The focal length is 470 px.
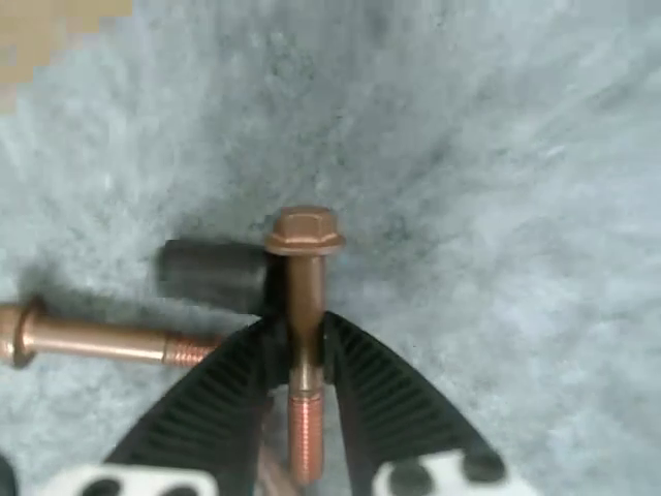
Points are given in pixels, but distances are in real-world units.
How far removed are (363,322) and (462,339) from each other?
3.2 cm

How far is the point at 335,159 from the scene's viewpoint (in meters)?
0.14

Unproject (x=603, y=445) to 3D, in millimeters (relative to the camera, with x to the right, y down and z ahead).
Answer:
(92, 66, 156)

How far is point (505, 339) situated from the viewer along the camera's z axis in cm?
14.8

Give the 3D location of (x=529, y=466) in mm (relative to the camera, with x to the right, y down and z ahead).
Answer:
(66, 72, 155)

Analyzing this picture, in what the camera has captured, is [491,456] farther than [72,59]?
No

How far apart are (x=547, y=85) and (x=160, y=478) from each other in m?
0.14

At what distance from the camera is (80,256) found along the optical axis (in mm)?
134

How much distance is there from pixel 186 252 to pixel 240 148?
3.3cm

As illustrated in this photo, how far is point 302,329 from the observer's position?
12.2 cm

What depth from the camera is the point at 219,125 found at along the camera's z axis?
0.431 ft

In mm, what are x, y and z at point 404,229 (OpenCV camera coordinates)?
(23, -5, 140)

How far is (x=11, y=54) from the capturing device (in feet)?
0.37

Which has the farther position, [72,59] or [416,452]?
[72,59]

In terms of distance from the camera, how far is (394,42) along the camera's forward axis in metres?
0.13

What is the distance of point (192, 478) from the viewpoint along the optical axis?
0.08 metres

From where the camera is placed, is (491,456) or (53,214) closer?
(491,456)

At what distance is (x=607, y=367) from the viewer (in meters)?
0.15

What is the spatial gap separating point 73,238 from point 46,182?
17 millimetres

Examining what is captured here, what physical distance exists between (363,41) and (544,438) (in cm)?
13.7
